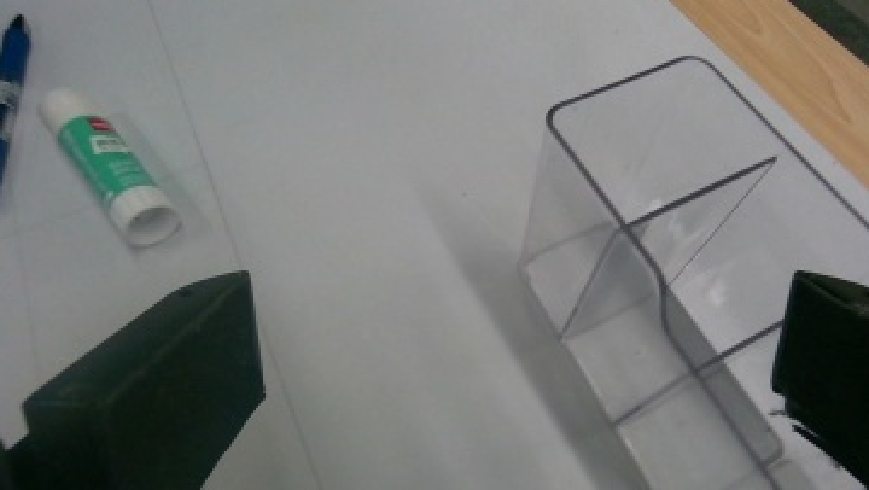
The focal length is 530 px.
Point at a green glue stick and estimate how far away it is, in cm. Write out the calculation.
Pixel: (143, 216)
Opposite edges: (88, 179), (129, 149)
Apparent size = √((129 - 88)² + (179 - 149)²) = 51 px
Real size ≈ 2.2 cm
Depth = focal length × real size / apparent size = 530 × 2.2 / 51 = 22.9 cm
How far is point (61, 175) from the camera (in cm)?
26.8
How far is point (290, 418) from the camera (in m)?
0.215
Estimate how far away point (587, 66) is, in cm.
30.8
